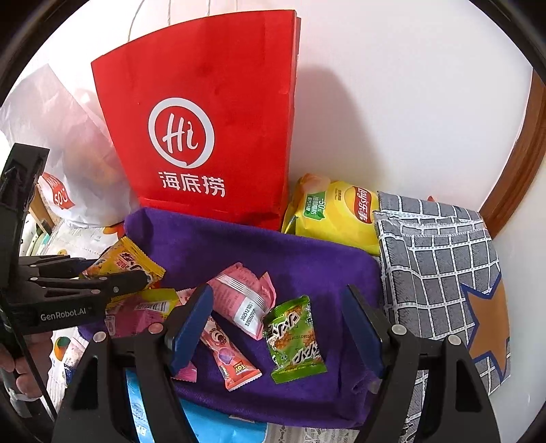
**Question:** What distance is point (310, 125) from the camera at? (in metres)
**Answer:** 0.279

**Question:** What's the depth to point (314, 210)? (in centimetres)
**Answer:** 27.1

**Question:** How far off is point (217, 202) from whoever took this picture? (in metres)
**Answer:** 0.247

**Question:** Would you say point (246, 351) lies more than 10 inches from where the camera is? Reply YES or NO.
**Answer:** NO

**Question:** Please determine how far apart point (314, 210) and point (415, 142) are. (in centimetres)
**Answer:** 20.9

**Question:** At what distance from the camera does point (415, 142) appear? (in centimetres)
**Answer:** 26.2

